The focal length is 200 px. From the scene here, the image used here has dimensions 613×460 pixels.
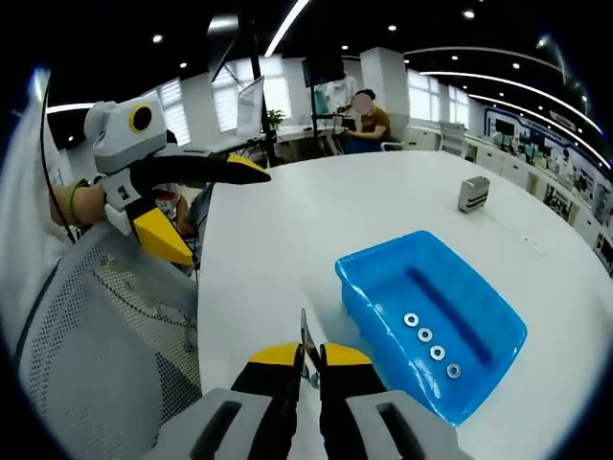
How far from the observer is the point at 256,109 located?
60.3 centimetres

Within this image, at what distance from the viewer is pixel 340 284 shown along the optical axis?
227mm

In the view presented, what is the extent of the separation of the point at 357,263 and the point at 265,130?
77.7 cm

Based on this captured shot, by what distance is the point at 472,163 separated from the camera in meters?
0.697

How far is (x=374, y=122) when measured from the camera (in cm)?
163.4

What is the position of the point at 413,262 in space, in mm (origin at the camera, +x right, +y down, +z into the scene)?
(122, 21, 215)

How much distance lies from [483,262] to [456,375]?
19.1 centimetres

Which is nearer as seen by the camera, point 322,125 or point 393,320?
point 393,320

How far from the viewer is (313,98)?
1.507 meters

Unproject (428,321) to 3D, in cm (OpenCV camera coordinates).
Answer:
(12.0, 7.7, 16.8)

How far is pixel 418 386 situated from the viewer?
9.0 centimetres

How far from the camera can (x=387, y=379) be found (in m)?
0.134

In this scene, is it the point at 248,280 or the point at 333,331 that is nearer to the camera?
the point at 333,331

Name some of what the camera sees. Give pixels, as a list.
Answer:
- tweezers (305, 335)

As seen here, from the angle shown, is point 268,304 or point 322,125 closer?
point 268,304

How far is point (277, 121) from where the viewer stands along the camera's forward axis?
2.573 m

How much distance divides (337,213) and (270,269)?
0.168 metres

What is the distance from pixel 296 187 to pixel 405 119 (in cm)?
199.3
